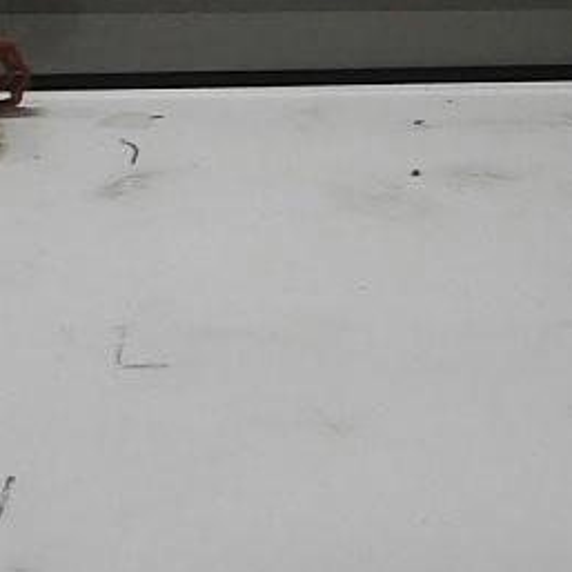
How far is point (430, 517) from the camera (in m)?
0.331
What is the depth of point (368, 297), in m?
0.446
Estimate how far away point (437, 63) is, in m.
0.668
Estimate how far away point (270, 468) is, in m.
0.352
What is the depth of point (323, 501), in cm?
33.8
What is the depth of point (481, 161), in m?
0.562
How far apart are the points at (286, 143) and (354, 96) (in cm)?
7.6
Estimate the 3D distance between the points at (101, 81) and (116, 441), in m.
0.339
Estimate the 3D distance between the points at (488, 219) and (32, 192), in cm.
22.2
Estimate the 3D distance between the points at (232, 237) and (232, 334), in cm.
7.9
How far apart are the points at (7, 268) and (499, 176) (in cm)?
23.7
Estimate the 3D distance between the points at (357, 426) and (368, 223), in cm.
14.7
